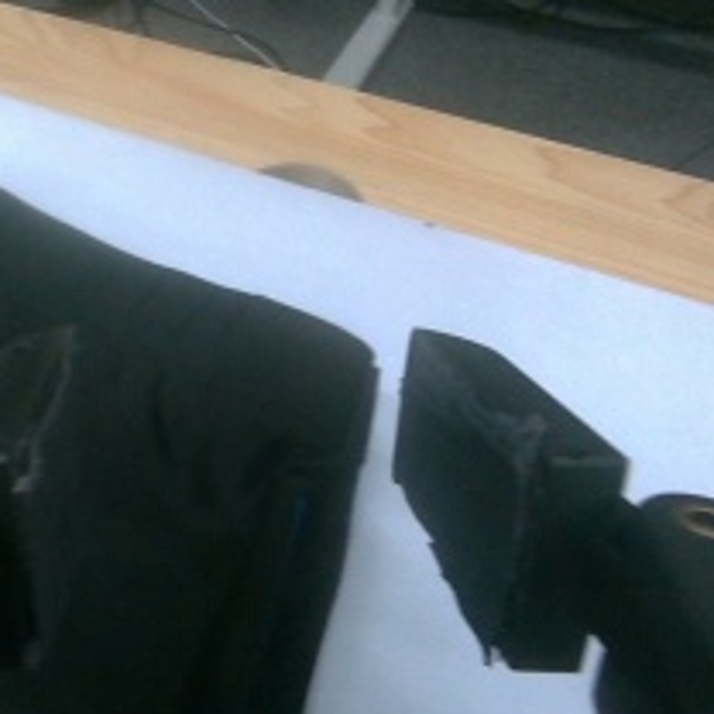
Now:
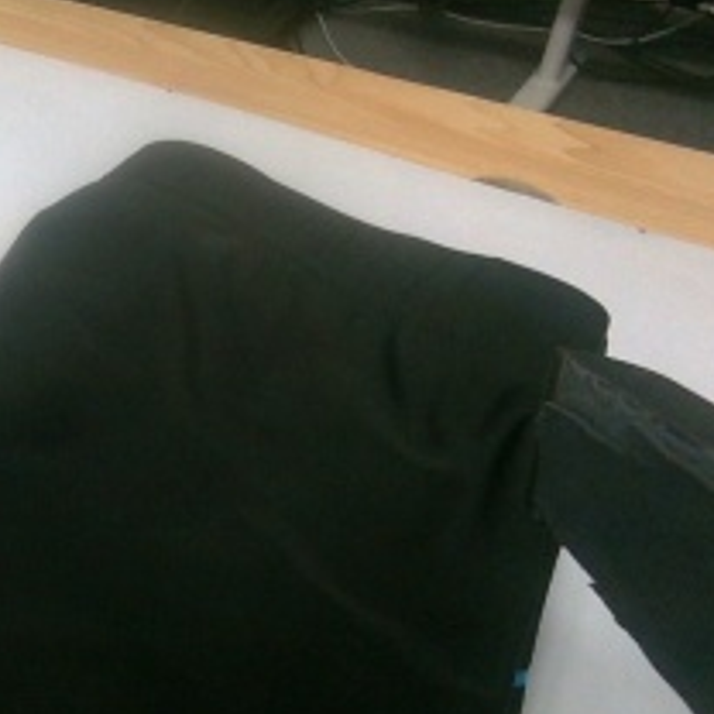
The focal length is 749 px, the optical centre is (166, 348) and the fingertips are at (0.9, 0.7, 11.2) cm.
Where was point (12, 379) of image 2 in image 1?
out of view
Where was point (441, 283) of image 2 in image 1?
[206, 324]
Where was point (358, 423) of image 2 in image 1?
[127, 484]
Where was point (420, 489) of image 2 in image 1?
[192, 552]
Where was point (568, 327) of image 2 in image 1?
[330, 368]
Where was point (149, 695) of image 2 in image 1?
out of view
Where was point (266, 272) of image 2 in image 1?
[19, 320]
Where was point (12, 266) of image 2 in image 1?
out of view
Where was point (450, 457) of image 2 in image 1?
[221, 516]
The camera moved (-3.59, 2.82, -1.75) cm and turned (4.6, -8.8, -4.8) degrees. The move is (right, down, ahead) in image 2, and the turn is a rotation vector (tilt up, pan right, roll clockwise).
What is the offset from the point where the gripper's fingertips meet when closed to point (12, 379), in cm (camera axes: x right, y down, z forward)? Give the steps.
Match in image 1: out of view, so can't triangulate
Estimated depth ≈ 21.4 cm
Right of the camera = (x - centre x) * depth / focal length = (12 - 166) * 21.4 / 749 = -4.4 cm
Down from the camera = (y - centre y) * depth / focal length = (379 - 348) * 21.4 / 749 = 0.9 cm
Offset = (right, down, depth) - fingertips = (-4.4, 0.9, 21.4) - (0.9, 0.7, 11.2) = (-5.3, 0.2, 10.2) cm
Between the fingers? no
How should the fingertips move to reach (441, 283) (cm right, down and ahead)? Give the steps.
Match in image 1: (206, 324)
Lens distortion: small
Without the rotation = (206, 324) rotated by (-4.6, 8.8, 4.8) degrees = (323, 393)
Shift in x = 323 - 441 = -118 px
Pixels from centre = 323 - 166 = 157 px
Depth = (focal length * move right - pixels from centre * move ahead) / shift = (749 * (-3.59) - 157 * (-1.75)) / (-118) = (-2688.91 - (-274.75)) / (-118) = -2414.16 / (-118) = 20.5 cm
Right of the camera = (x - centre x) * depth / focal length = (441 - 166) * 20.5 / 749 = 7.5 cm
Down from the camera = (y - centre y) * depth / focal length = (283 - 348) * 20.5 / 749 = -1.8 cm
Offset = (right, down, depth) - fingertips = (7.5, -1.8, 20.5) - (0.9, 0.7, 11.2) = (6.6, -2.5, 9.3) cm
Between the fingers? no
